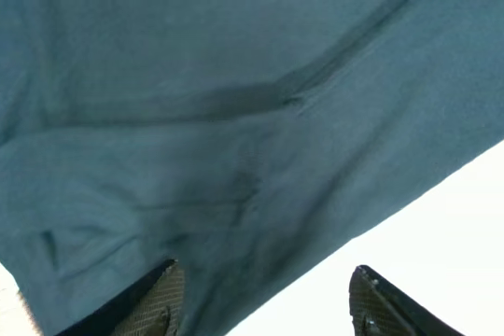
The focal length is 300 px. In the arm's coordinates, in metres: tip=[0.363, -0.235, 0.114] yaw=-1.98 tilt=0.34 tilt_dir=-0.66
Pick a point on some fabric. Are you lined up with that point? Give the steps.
Fabric: pixel (208, 133)
Going straight down, the gripper lands at: (253, 195)
Gap right in the picture ≈ -0.030 m
Gap up in the picture ≈ 0.042 m
Picture right, in the arm's axes = (cos(yaw), sin(yaw)) = (cos(-1.98), sin(-1.98)) = (-0.398, -0.917)
Picture up, in the arm's axes = (-sin(yaw), cos(yaw)) = (0.917, -0.398)
Move = gap right × picture right + gap up × picture up = -0.030 × (-0.398, -0.917) + 0.042 × (0.917, -0.398) = (0.050, 0.011) m
Target = tip + move = (0.363, -0.235) + (0.050, 0.011) = (0.413, -0.224) m
Length of the move = √(0.050² + 0.011²) = 0.051 m
Lined up (within 0.02 m)? 0.051 ≥ 0.02, so no
